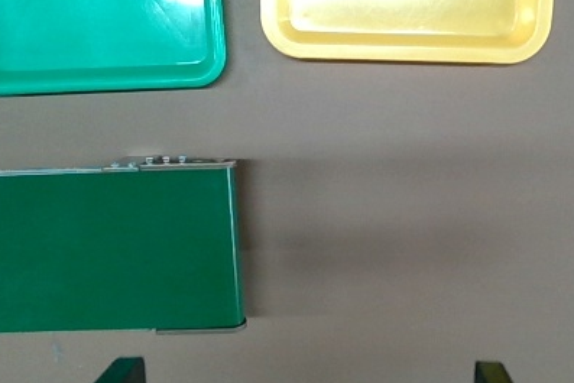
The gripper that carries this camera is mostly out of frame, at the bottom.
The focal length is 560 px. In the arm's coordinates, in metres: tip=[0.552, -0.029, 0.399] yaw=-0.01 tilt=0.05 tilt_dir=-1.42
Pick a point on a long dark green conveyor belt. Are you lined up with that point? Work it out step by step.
Long dark green conveyor belt: at (61, 250)
Spot straight below the gripper: (334, 167)
Gap right in the picture ~ -0.244 m
Gap up in the picture ~ -0.062 m
Picture right, in the arm's axes = (cos(yaw), sin(yaw)) = (cos(-0.01), sin(-0.01)) = (1.000, -0.010)
Picture up, in the arm's axes = (-sin(yaw), cos(yaw)) = (0.010, 1.000)
Move = gap right * picture right + gap up * picture up = -0.244 * (1.000, -0.010) + (-0.062) * (0.010, 1.000) = (-0.245, -0.060) m
Goal = tip + move = (0.552, -0.029) + (-0.245, -0.060) = (0.307, -0.089) m
Distance to move = sqrt((-0.245)**2 + (-0.060)**2) = 0.252 m
Lined up (within 0.02 m)? 0.252 >= 0.02, so no
